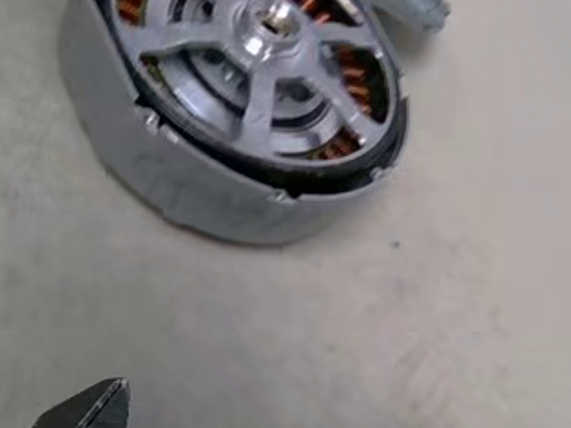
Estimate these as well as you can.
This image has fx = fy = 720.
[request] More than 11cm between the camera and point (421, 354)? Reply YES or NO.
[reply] YES.
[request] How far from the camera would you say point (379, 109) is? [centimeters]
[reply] 20.5cm.
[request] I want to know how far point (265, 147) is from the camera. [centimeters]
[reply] 17.3cm.
